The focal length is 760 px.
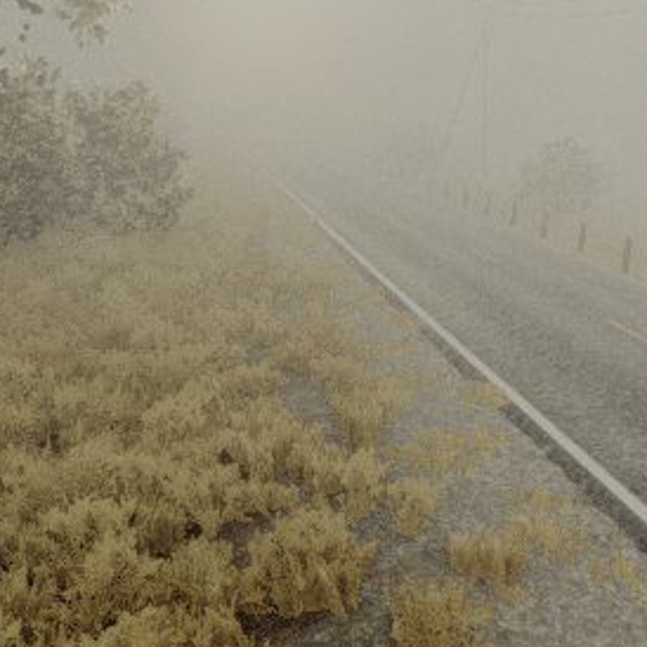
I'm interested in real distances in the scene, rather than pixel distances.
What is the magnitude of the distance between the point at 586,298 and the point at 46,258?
10.8 meters

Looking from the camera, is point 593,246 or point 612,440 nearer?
point 612,440

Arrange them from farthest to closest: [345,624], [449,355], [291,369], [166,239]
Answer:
[166,239] > [449,355] > [291,369] > [345,624]

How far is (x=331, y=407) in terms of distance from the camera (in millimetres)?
9504

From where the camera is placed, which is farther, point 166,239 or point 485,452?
point 166,239

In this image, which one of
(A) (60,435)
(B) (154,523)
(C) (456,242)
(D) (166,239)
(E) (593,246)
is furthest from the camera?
(E) (593,246)

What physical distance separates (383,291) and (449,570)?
30.9ft

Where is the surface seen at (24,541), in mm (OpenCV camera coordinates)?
(-2206, 1587, 6424)

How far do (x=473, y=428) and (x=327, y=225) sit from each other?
1426 centimetres

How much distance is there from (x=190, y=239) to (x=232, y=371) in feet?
26.7

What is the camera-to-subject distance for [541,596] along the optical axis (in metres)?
6.22

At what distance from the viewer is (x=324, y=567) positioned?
5850mm

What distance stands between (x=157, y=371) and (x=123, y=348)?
1518mm

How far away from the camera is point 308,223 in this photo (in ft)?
76.1

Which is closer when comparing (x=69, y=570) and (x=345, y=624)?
(x=345, y=624)

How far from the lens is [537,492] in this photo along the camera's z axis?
24.8 feet

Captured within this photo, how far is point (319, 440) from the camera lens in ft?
26.3

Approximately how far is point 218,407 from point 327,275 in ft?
17.2

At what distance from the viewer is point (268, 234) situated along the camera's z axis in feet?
67.3

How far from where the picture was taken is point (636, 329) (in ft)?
44.5

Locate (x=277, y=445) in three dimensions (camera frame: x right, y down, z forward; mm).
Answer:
(-389, 1132, 7828)

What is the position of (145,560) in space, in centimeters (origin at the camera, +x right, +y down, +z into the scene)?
(-121, 163, 592)

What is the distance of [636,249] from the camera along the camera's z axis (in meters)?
23.7
